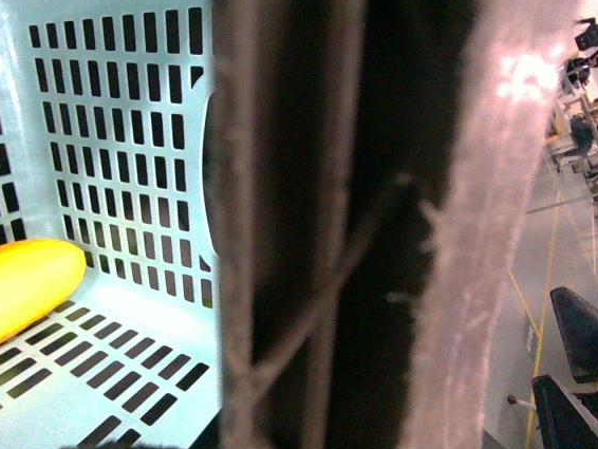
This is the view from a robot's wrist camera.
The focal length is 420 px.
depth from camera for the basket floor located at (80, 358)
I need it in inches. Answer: The basket floor located at (80, 358) sits about 10.6 inches away.
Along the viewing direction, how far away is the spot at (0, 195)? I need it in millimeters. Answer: 289 millimeters from the camera.
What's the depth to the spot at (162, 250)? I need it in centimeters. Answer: The spot at (162, 250) sits about 29.6 centimeters away.
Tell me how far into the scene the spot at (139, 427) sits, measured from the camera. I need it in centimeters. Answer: 22.9 centimeters from the camera.
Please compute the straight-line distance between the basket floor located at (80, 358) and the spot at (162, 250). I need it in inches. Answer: Estimated: 3.4 inches.
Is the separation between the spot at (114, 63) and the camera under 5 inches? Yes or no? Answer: no
